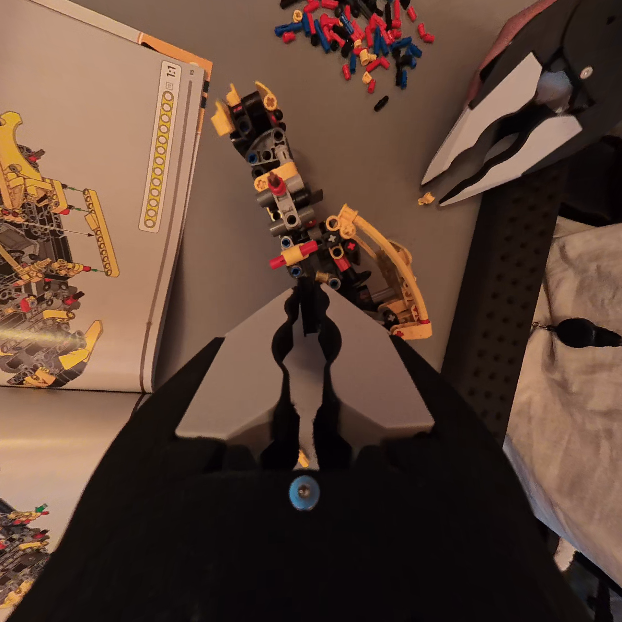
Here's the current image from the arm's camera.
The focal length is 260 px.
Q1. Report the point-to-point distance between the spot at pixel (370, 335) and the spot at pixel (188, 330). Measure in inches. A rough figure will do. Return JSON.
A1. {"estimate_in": 7}

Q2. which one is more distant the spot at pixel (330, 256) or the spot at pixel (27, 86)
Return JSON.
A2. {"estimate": "spot at pixel (27, 86)"}

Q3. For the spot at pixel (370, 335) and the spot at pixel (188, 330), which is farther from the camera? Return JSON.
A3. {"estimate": "spot at pixel (188, 330)"}

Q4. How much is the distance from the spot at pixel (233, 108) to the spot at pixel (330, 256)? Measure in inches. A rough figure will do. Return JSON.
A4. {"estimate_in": 3}

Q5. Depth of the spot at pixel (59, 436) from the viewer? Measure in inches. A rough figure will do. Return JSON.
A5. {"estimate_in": 6}

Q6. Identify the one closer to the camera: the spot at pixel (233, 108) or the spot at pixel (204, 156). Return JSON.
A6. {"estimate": "spot at pixel (233, 108)"}

